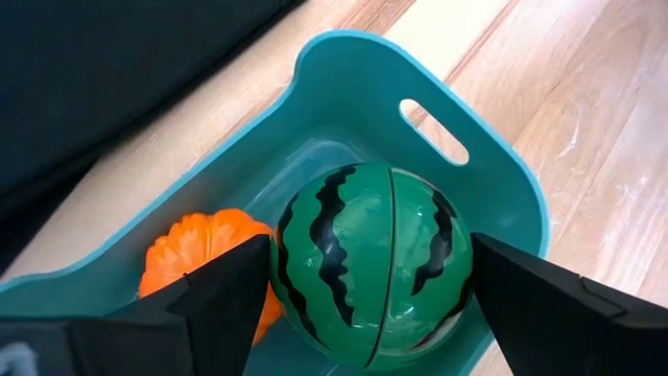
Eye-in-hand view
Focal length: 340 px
Operator: In top-left-origin pixel coordinates, is the y of the striped watermelon ball minus the y of the teal tupperware positive or negative?
Robot: positive
Operator: If you read the image row by row starting at the top edge, which of the teal tupperware or the striped watermelon ball comes up first?
Robot: the teal tupperware
Operator: When painting this scene from back to front, would the striped watermelon ball be painted after the teal tupperware?
Robot: yes
Operator: A robot must reject the incorrect claim about distance to the camera. Which does it reject: the striped watermelon ball is nearer or the teal tupperware is nearer?
Robot: the teal tupperware is nearer
